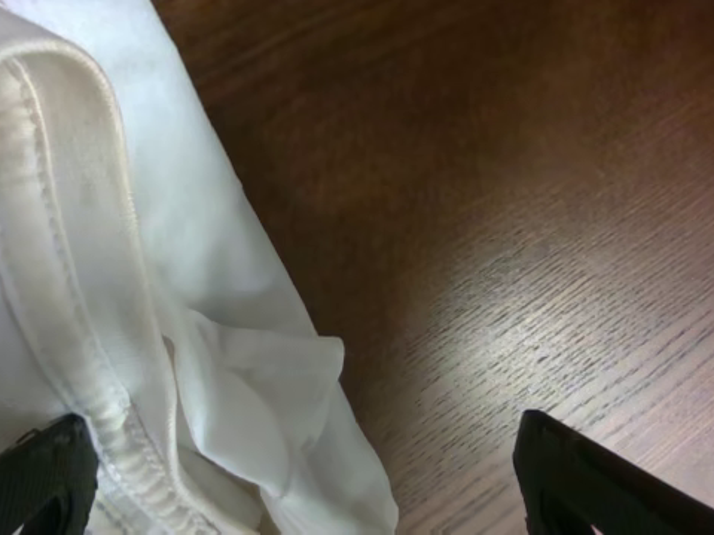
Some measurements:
Prompt: Compute the distance from the fingertips to the shirt @ [11, 268]. Reply in plain English.
Response: Close to 3.0 in.

